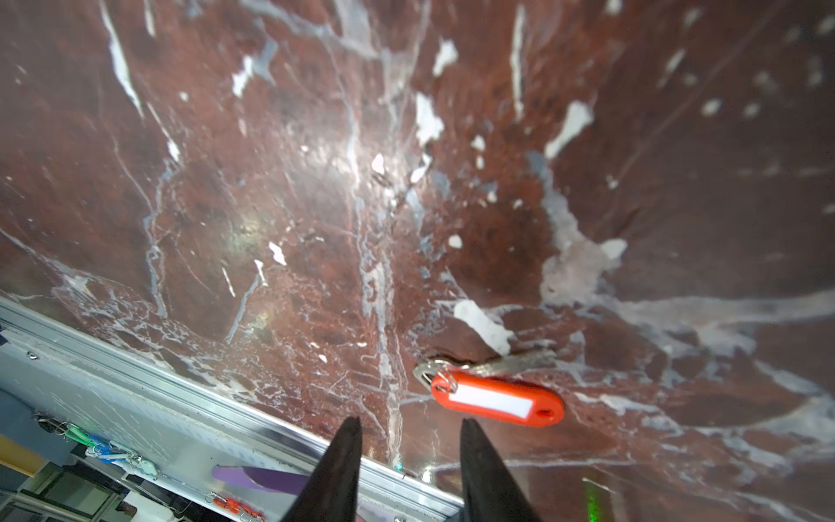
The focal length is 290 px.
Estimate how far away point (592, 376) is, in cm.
9.5
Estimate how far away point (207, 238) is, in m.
0.109
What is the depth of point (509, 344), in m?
0.097
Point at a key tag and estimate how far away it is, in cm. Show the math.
Location: (520, 403)
Endpoints: (415, 375), (563, 414)
Span in the image = √((563 − 415)² + (414 − 375)²) = 153 px
Real span ≈ 5.6 cm
Distance = focal length × real span / span in the image = 290 × 5.6 / 153 = 10.6 cm
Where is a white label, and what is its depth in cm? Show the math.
Location: (471, 396)
Endpoints: (455, 392), (530, 409)
Span in the image = √((530 − 455)² + (409 − 392)²) = 77 px
Real span ≈ 2.8 cm
Distance = focal length × real span / span in the image = 290 × 2.8 / 77 = 10.5 cm
